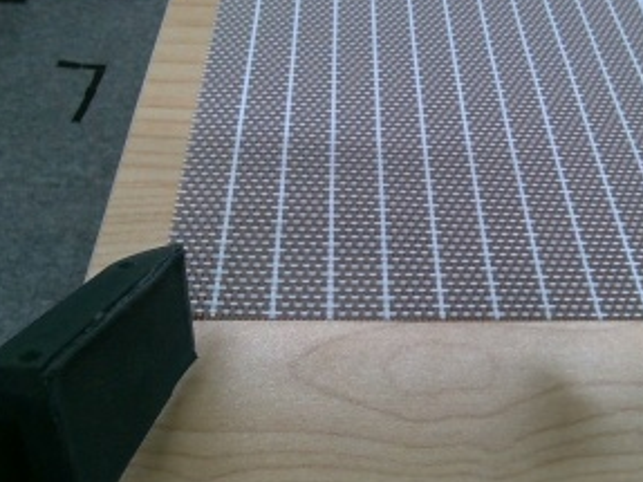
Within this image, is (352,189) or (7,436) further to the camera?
(352,189)

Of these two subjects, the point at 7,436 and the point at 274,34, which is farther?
the point at 274,34

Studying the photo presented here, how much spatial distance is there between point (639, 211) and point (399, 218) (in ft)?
0.219

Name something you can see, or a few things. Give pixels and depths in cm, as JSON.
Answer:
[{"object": "placemat", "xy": [442, 135], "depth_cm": 13.6}]

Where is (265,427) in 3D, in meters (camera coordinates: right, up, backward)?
(-0.011, -0.038, -0.101)

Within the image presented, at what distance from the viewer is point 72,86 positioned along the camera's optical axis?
1069mm

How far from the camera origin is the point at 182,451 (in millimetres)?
100

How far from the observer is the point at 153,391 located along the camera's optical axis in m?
0.079

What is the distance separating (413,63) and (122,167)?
0.295ft

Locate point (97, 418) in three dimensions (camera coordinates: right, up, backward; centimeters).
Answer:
(-2.8, -2.3, -6.6)

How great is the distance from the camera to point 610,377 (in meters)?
0.103

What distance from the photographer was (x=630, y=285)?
0.370ft

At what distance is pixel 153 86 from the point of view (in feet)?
0.479

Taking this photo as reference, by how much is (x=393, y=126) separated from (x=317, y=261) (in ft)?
0.156

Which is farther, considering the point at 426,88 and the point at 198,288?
the point at 426,88

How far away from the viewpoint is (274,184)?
0.421 ft

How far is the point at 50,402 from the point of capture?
0.195ft

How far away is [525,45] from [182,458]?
6.08 inches
